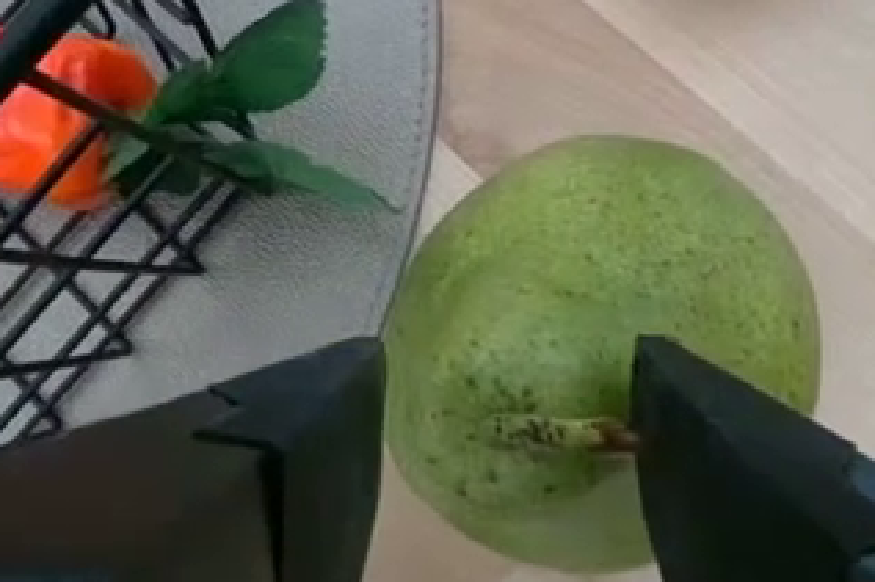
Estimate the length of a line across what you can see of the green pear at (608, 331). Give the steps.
Physical size ≈ 7.1 cm
Edge pixels: (425, 503), (754, 196)
Size in the image = √((754 - 425)² + (503 - 196)²) = 450 px
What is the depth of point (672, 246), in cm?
13.0
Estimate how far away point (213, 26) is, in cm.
22.6
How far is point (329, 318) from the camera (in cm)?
20.7
